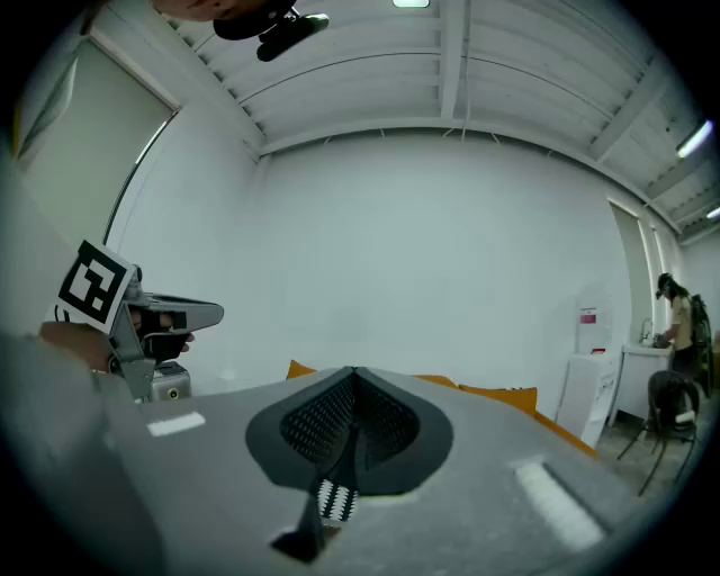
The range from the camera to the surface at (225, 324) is 128 cm.
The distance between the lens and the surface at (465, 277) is 92 cm.
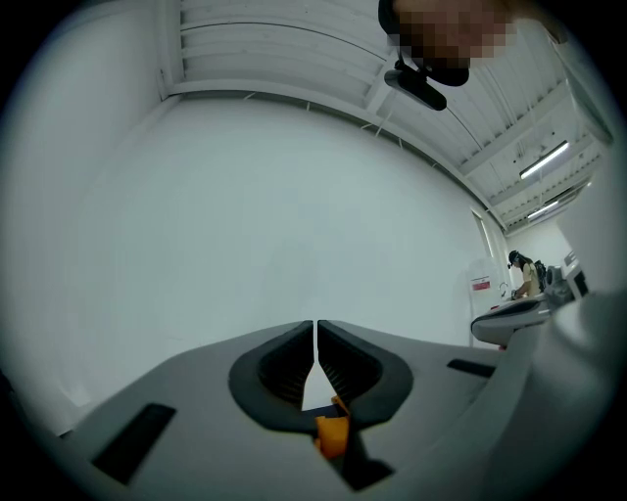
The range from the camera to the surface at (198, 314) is 41 cm.
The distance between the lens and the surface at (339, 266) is 62 cm.
